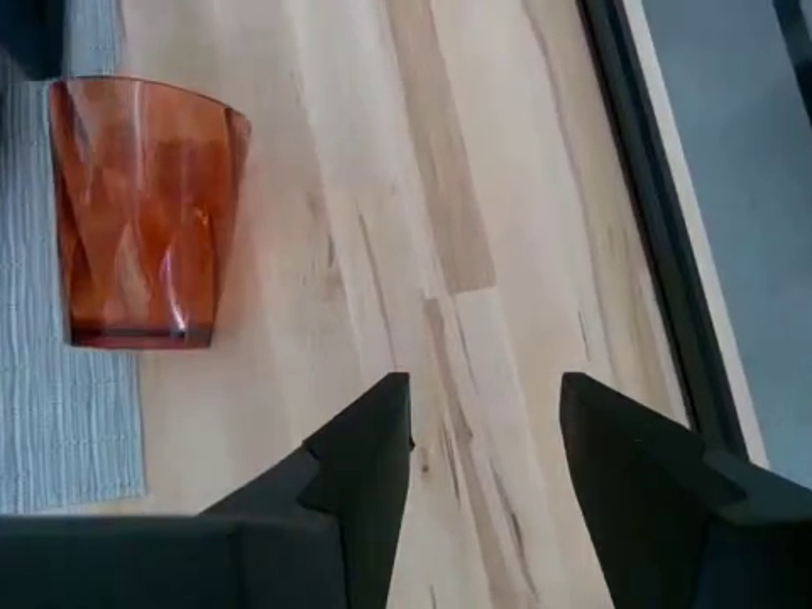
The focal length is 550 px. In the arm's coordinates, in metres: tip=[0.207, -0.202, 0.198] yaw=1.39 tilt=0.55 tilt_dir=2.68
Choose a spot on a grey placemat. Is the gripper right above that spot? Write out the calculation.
Grey placemat: pixel (19, 423)
Spot straight below the gripper: (398, 398)
Offset right in the image ≈ -0.195 m
Offset up in the image ≈ -0.014 m
Image right, in the arm's axes = (cos(yaw), sin(yaw)) = (cos(1.39), sin(1.39)) = (0.180, 0.984)
Image up, in the arm's axes = (-sin(yaw), cos(yaw)) = (-0.984, 0.180)
Move = offset right · image right + offset up · image up = -0.195 · (0.180, 0.984) + (-0.014) · (-0.984, 0.180) = (-0.021, -0.194) m
Goal = tip + move = (0.207, -0.202) + (-0.021, -0.194) = (0.186, -0.396) m
Distance to move = √((-0.021)² + (-0.194)²) = 0.195 m
Lined up (within 0.02 m)? 0.195 ≥ 0.02, so no
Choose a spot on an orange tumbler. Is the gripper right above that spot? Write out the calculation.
Orange tumbler: pixel (142, 212)
Spot straight below the gripper: (398, 398)
Offset right in the image ≈ -0.117 m
Offset up in the image ≈ 0.077 m
Image right, in the arm's axes = (cos(yaw), sin(yaw)) = (cos(1.39), sin(1.39)) = (0.180, 0.984)
Image up, in the arm's axes = (-sin(yaw), cos(yaw)) = (-0.984, 0.180)
Move = offset right · image right + offset up · image up = -0.117 · (0.180, 0.984) + 0.077 · (-0.984, 0.180) = (-0.097, -0.101) m
Goal = tip + move = (0.207, -0.202) + (-0.097, -0.101) = (0.110, -0.303) m
Distance to move = √((-0.097)² + (-0.101)²) = 0.140 m
Lined up (within 0.02 m)? 0.140 ≥ 0.02, so no
